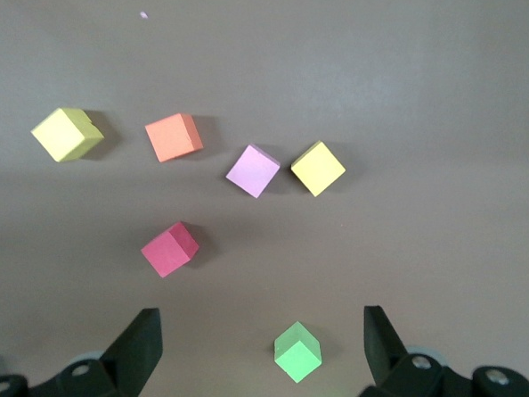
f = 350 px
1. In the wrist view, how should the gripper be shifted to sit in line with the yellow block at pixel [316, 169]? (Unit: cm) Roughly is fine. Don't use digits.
six centimetres right, four centimetres up
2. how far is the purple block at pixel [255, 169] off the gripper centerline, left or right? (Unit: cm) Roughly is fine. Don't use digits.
three centimetres left
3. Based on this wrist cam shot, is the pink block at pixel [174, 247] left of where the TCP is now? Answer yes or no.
yes
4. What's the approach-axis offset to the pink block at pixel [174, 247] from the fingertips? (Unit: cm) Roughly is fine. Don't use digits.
thirty-eight centimetres
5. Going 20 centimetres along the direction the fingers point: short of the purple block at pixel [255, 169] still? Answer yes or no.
yes
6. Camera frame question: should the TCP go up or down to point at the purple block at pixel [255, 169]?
up
